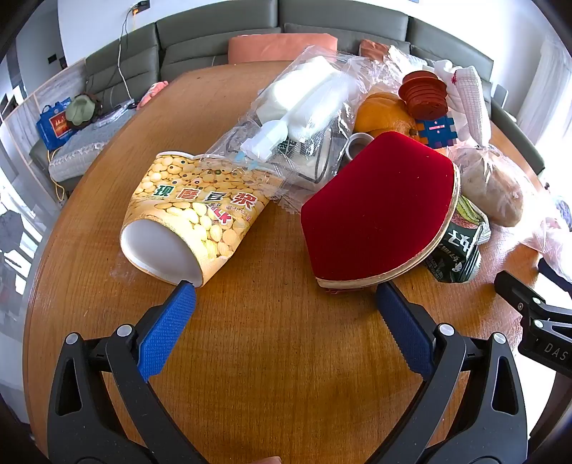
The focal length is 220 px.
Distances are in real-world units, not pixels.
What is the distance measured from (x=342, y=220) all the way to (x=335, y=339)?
60 millimetres

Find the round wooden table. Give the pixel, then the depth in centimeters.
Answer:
(272, 357), 9.5 centimeters

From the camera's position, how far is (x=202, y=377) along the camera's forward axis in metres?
0.087

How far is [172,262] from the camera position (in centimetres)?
10.4

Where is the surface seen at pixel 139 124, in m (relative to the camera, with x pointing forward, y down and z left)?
(0.243, -0.153, 0.217)

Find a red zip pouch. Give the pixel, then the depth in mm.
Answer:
(379, 210), 93 mm

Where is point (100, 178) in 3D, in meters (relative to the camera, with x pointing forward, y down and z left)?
(0.178, -0.057, 0.211)

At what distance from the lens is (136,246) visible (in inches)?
3.89

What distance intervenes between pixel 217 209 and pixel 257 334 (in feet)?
0.223

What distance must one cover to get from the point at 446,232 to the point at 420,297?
0.043 m

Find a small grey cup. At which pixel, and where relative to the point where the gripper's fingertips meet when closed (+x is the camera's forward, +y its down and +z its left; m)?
[358, 143], offset (0.020, -0.098, -0.053)

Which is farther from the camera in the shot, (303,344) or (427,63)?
(427,63)

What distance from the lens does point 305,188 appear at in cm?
15.1

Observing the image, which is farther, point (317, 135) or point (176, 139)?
point (176, 139)

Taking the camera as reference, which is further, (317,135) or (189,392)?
(317,135)

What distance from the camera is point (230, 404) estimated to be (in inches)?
3.14

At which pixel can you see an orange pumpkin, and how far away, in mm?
(379, 114), 149 mm

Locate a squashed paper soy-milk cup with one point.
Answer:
(190,210)

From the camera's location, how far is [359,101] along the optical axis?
15.3 cm

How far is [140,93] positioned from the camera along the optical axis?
3.148 ft

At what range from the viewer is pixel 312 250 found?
0.113m

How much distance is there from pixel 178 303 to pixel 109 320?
0.071 meters
